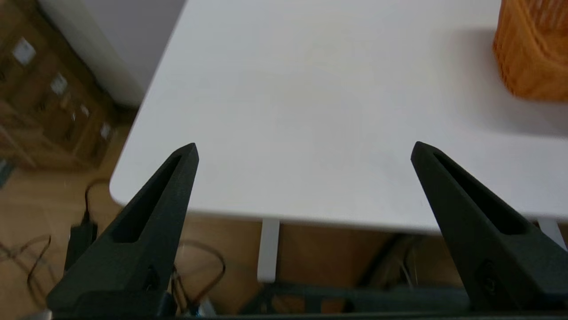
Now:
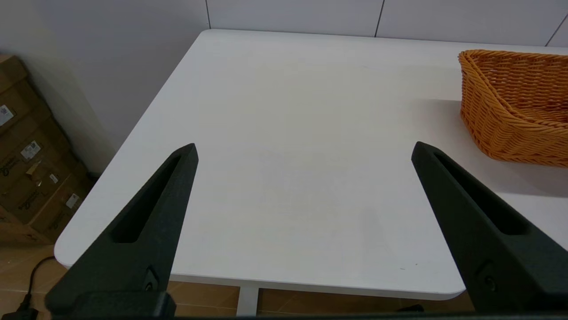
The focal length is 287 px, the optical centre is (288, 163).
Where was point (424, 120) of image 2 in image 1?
[451, 54]
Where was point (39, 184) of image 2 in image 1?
[73, 116]
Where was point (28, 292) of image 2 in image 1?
[86, 210]
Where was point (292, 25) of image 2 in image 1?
out of view
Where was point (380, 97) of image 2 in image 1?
[406, 27]
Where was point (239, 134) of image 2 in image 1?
[258, 75]
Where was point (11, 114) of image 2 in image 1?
[33, 49]
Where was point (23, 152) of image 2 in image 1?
[52, 86]
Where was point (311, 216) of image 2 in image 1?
[327, 160]
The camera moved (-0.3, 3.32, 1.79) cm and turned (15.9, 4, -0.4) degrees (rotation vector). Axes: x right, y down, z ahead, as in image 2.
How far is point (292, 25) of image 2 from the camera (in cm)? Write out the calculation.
Same point in image 1: out of view, so can't triangulate
Depth by eye ≈ 67.8 cm
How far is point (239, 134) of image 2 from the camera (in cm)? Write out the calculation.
Same point in image 1: (258, 75)
Lens distortion: small
With the camera's turn undone = (258, 75) rotated by (-15.9, -4, 0.4) degrees = (240, 157)
Shift in y = 157 - 134 = 23 px
Pixels from centre = 157 - 163 = -6 px
Depth = (focal length * move down - pixels from centre * move ahead) / shift = (287 * 3.32 - (-6) * 1.79) / 23 = (952.84 - (-10.74)) / 23 = 963.58 / 23 = 41.9 cm
